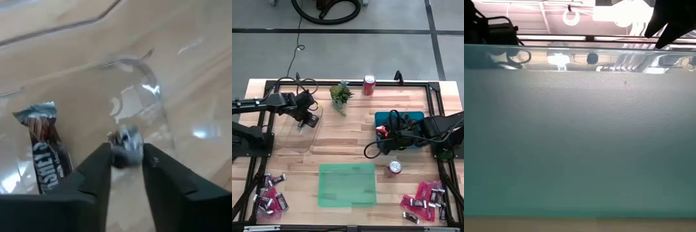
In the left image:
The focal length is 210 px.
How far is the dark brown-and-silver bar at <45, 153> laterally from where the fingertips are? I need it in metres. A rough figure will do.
left 0.06 metres
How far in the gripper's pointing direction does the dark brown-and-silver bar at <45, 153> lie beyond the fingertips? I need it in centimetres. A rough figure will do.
3 centimetres
